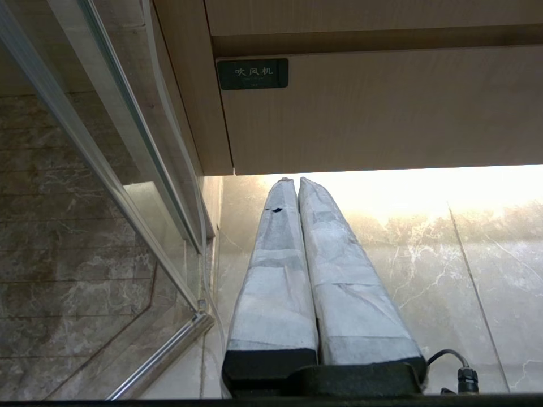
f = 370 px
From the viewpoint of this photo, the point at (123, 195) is 16 in away.
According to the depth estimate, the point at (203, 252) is 32 in from the camera.
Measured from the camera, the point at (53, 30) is 11 in away.
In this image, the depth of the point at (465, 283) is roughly 33 in.
